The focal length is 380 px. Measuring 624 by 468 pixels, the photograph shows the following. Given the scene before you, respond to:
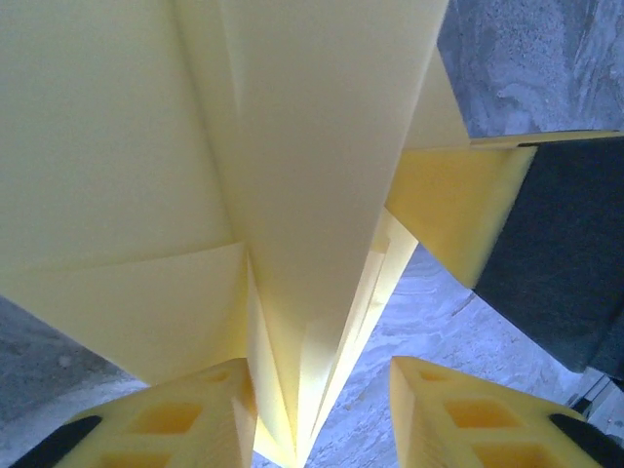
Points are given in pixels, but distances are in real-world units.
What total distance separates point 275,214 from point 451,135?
0.058 m

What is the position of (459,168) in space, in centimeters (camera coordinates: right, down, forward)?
(3.4, -1.6, 9.2)

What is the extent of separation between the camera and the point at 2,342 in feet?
0.255

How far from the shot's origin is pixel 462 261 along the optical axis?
0.301 feet

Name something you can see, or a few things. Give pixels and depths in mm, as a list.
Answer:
- paper (293, 146): 81 mm

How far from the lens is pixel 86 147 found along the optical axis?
7.6cm

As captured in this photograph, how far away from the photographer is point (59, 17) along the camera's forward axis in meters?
0.069

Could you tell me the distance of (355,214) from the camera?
3.48 inches

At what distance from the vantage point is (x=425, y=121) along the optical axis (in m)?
0.103

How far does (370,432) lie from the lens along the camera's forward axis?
0.176m

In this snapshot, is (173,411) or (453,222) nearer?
(173,411)

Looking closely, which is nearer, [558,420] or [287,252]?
[558,420]

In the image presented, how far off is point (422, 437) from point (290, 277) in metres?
0.043

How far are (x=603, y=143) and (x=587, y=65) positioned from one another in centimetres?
19.2

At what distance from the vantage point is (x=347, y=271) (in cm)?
9.1

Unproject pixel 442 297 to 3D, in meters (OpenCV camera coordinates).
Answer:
(0.060, 0.030, 0.184)

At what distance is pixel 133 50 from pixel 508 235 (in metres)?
0.090

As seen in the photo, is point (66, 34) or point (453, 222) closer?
point (66, 34)
